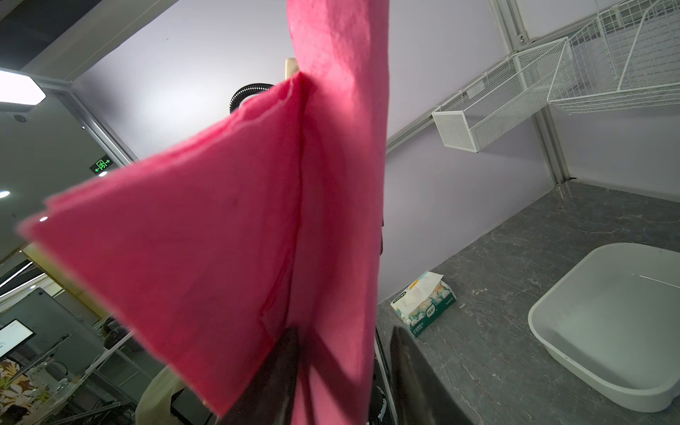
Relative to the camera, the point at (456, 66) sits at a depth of 65.8 centimeters.
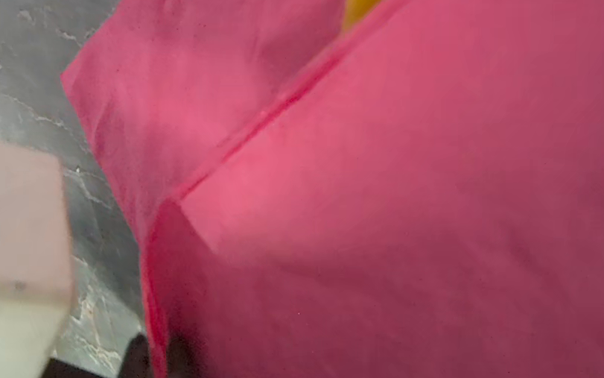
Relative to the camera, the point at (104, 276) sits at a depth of 19.9 centimeters.
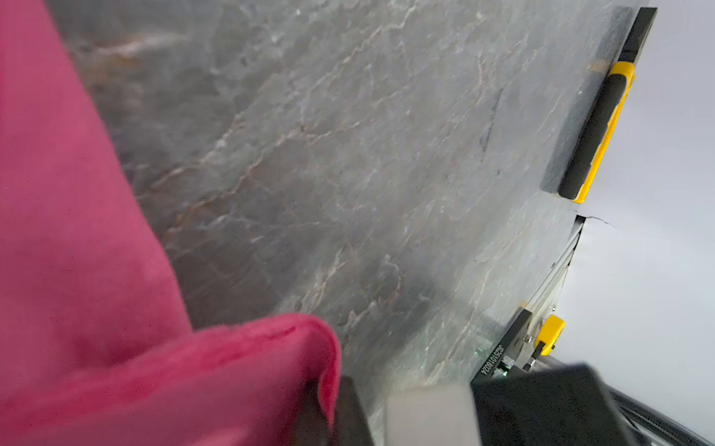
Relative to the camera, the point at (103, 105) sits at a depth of 5.7 centimeters.
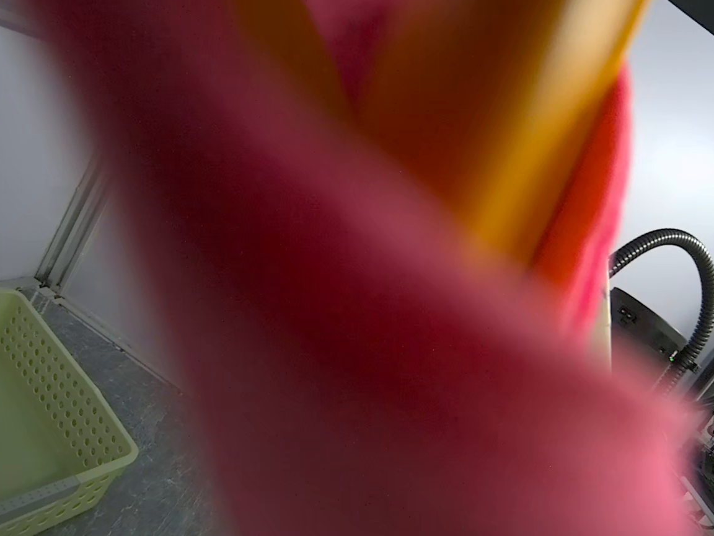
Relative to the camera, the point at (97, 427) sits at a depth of 57.1 centimeters.
